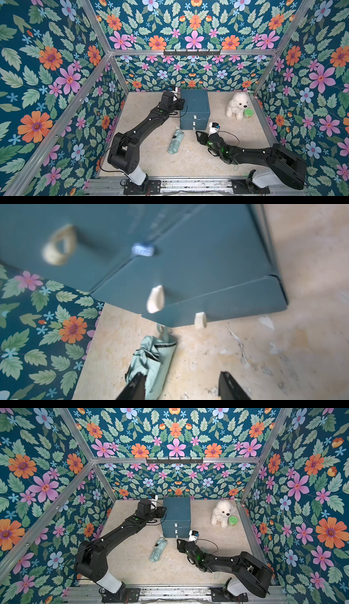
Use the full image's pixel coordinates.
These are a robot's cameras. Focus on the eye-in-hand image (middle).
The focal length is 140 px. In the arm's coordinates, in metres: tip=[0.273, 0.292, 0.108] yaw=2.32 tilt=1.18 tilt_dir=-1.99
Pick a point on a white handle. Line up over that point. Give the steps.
White handle: at (156, 298)
Going straight down, the gripper lands at: (237, 385)
Offset right in the picture ≈ -0.010 m
Offset up in the picture ≈ 0.058 m
Picture right, in the arm's axes = (cos(yaw), sin(yaw)) = (cos(2.32), sin(2.32)) = (-0.681, 0.732)
Picture up, in the arm's axes = (-sin(yaw), cos(yaw)) = (-0.732, -0.681)
Move = offset right × picture right + offset up × picture up = -0.010 × (-0.681, 0.732) + 0.058 × (-0.732, -0.681) = (-0.036, -0.047) m
Target = tip + move = (0.273, 0.292) + (-0.036, -0.047) = (0.237, 0.245) m
Distance to move = √((-0.036)² + (-0.047)²) = 0.059 m
Already lined up (within 0.02 m)? 0.059 ≥ 0.02, so no
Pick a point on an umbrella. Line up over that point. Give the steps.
Umbrella: at (156, 358)
Going straight down, the gripper lands at: (237, 385)
Offset right in the picture ≈ -0.104 m
Offset up in the picture ≈ 0.035 m
Picture right, in the arm's axes = (cos(yaw), sin(yaw)) = (cos(2.32), sin(2.32)) = (-0.681, 0.732)
Picture up, in the arm's axes = (-sin(yaw), cos(yaw)) = (-0.732, -0.681)
Move = offset right × picture right + offset up × picture up = -0.104 × (-0.681, 0.732) + 0.035 × (-0.732, -0.681) = (0.045, -0.100) m
Target = tip + move = (0.273, 0.292) + (0.045, -0.100) = (0.318, 0.192) m
Distance to move = √(0.045² + (-0.100)²) = 0.110 m
Already lined up (within 0.02 m)? 0.110 ≥ 0.02, so no
